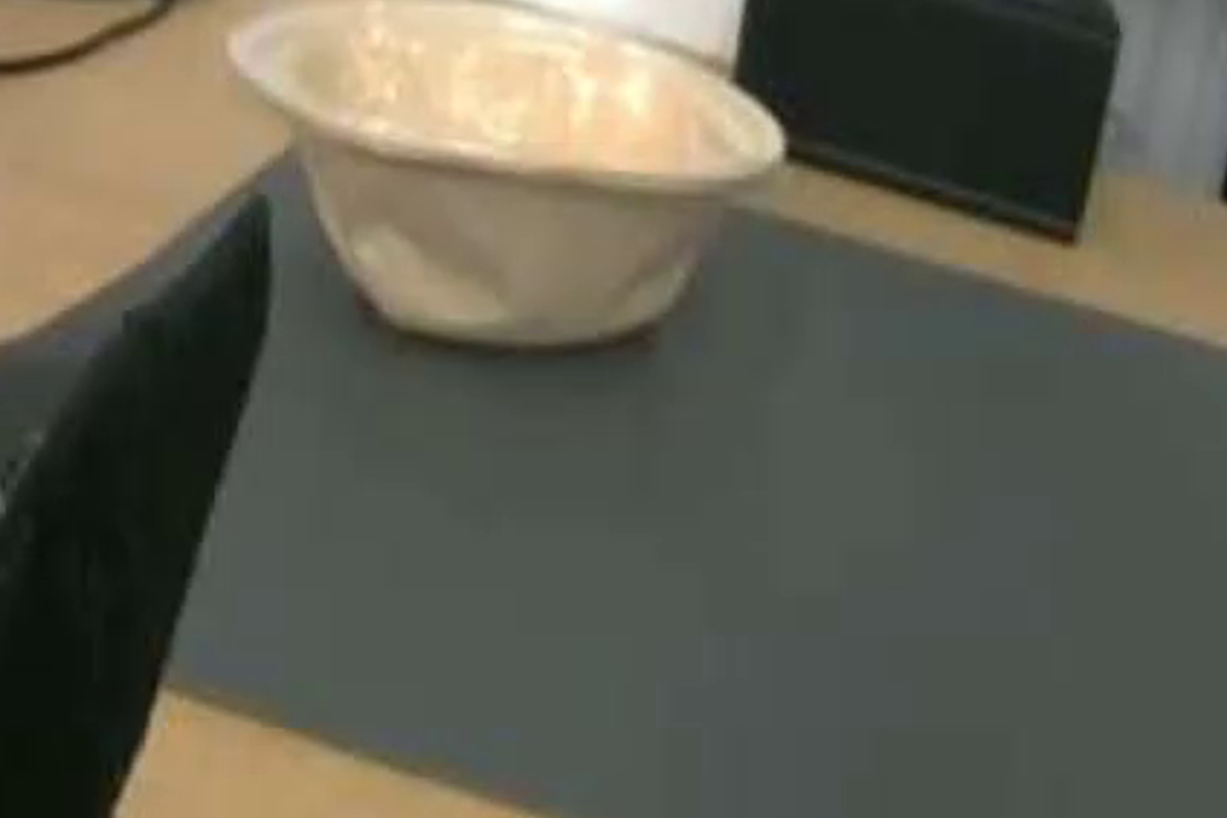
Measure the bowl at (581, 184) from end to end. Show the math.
True size ≈ 16.2 cm
Endpoints: (290, 152), (740, 202)
Size in pixels = √((740 − 290)² + (202 − 152)²) = 453 px
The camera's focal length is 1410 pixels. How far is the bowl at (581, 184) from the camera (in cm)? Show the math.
Distance from the camera = focal length × true size / size in pixels = 1410 × 16.2 / 453 = 50.4 cm
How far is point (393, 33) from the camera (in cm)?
57.3
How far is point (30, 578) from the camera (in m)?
0.09
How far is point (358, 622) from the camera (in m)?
0.39
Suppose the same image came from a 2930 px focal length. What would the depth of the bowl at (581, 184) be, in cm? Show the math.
Distance from the camera = focal length × true size / size in pixels = 2930 × 16.2 / 453 = 104.8 cm
